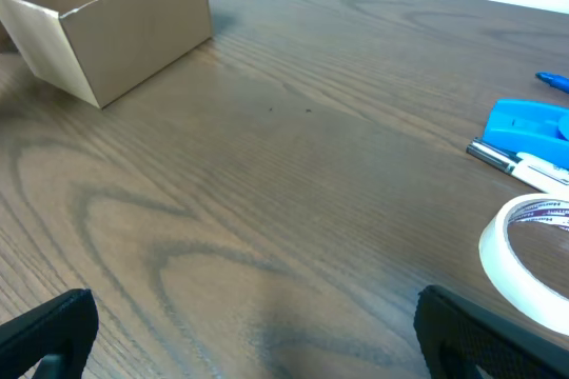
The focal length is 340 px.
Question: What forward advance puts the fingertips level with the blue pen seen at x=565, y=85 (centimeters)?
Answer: 28.2 cm

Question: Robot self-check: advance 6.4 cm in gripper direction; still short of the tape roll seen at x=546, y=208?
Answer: yes

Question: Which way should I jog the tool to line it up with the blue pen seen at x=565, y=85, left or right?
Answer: right

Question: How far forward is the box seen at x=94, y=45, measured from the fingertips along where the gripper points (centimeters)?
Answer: 27.9 cm

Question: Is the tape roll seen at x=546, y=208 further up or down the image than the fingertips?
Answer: up

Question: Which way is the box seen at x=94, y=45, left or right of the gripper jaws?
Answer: left

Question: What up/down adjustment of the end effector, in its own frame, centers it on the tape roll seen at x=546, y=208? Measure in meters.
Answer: down: 0.041 m

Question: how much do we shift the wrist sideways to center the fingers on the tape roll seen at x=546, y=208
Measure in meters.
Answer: right: 0.206 m

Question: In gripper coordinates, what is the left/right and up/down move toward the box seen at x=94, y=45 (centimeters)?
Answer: left: 15.3 cm and up: 6.0 cm

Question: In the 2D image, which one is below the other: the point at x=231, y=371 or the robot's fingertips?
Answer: the point at x=231, y=371

